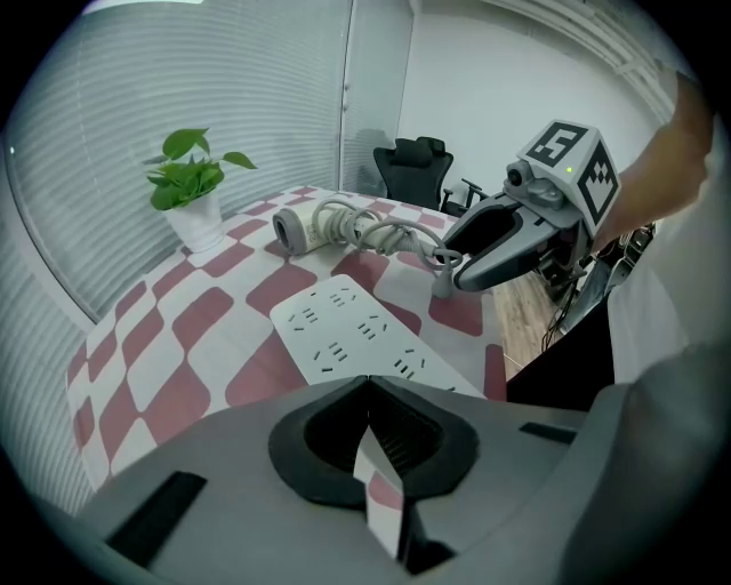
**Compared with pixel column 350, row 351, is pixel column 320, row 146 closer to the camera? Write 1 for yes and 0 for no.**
0

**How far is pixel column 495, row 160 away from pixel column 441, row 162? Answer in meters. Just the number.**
0.644

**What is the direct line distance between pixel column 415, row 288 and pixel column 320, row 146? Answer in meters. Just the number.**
0.785

